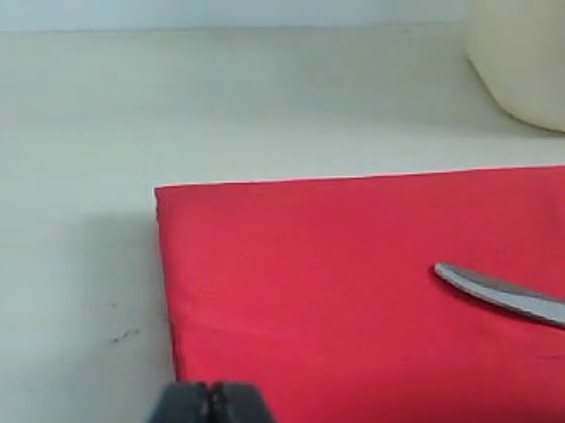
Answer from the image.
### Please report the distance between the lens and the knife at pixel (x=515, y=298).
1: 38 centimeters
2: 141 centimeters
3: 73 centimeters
1

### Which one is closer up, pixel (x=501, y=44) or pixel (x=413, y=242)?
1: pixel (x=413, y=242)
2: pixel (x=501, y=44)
1

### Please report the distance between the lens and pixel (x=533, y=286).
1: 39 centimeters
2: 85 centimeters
1

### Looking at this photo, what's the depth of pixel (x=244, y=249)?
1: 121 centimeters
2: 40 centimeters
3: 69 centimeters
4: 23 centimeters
2

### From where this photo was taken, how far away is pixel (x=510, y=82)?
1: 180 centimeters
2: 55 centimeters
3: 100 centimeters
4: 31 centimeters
2

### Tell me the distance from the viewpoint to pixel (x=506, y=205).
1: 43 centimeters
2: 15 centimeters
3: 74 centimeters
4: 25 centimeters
1

